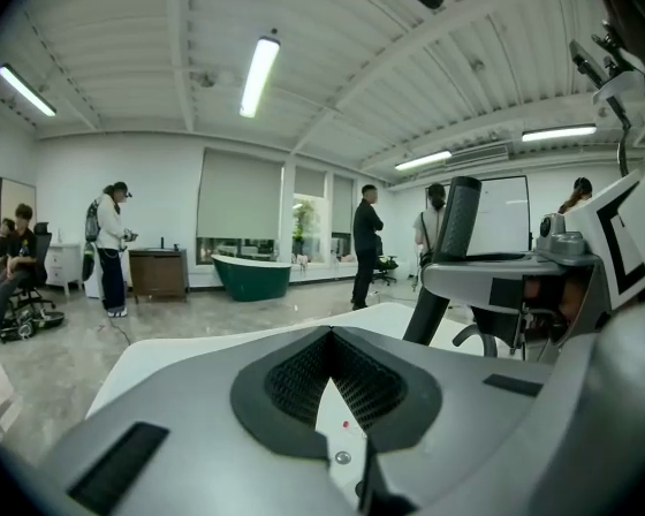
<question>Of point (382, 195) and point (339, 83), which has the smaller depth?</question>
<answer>Of point (382, 195) and point (339, 83), the shallower in depth is point (339, 83).</answer>
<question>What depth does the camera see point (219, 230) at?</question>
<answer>The depth of point (219, 230) is 9.7 ft.</answer>
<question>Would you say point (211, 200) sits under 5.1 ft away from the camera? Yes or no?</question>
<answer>No.</answer>
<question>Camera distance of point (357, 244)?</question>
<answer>Point (357, 244) lies at roughly 7.5 ft from the camera.</answer>
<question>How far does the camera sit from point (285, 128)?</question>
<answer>Along the camera's viewing axis, point (285, 128) is 8.4 ft out.</answer>
